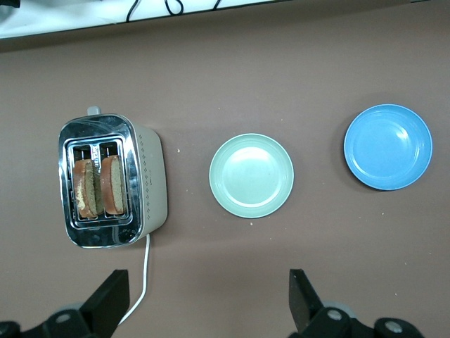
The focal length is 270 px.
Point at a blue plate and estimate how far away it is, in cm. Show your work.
Pixel: (387, 147)
Edges: (357, 178), (418, 116)
Size in pixels = √((418 − 357)² + (178 − 116)²) = 87 px
Real size ≈ 19.7 cm
Distance = focal length × real size / size in pixels = 270 × 19.7 / 87 = 61.1 cm
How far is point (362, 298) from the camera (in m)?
0.644
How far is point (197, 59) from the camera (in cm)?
67.5
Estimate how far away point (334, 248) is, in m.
0.649
